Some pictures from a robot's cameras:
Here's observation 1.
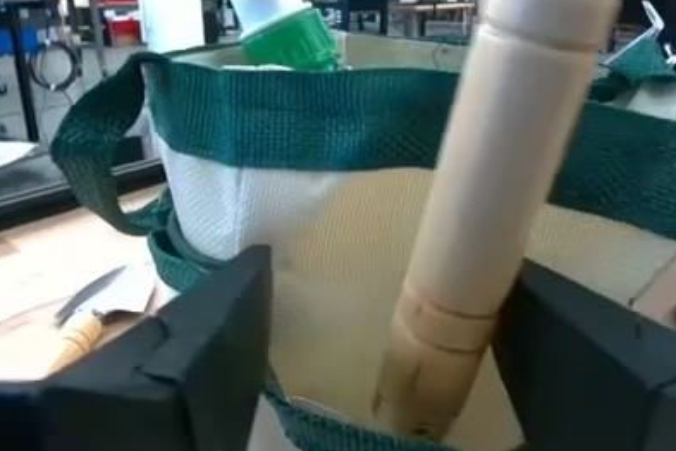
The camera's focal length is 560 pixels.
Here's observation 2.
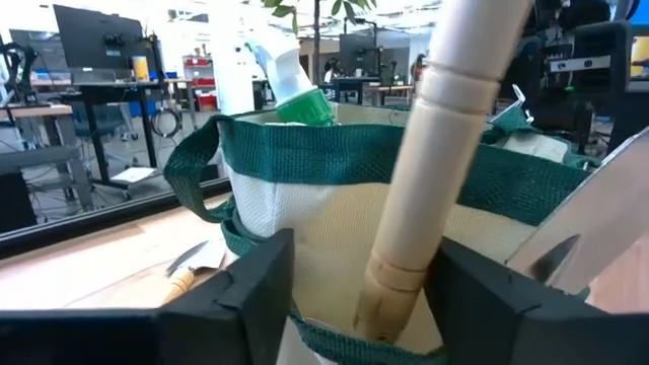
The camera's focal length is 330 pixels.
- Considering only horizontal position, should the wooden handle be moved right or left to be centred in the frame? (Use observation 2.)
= right
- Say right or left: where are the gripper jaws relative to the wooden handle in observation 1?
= right
